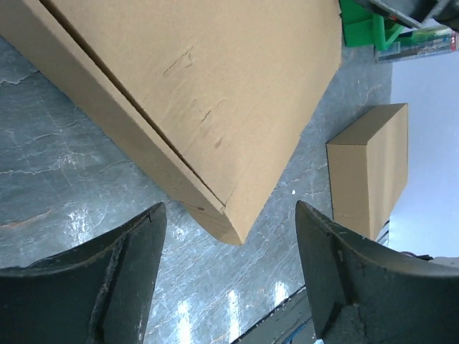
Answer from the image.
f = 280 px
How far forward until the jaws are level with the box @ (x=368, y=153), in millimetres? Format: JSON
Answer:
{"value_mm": 201}
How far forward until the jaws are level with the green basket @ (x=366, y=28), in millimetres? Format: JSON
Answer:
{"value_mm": 361}
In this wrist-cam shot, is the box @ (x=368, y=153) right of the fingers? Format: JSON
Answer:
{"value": true}
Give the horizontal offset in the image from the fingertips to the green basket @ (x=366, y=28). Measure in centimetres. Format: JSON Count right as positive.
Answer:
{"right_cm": 20.6}
